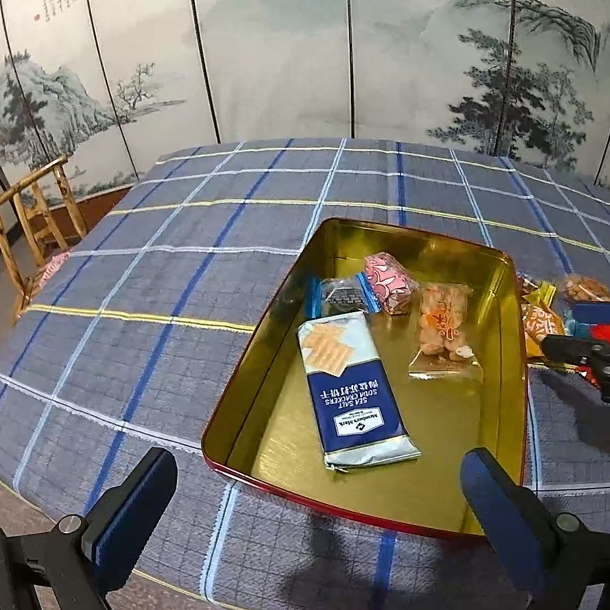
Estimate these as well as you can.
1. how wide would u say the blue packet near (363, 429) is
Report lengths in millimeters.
53
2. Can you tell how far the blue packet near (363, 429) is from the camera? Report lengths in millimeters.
206
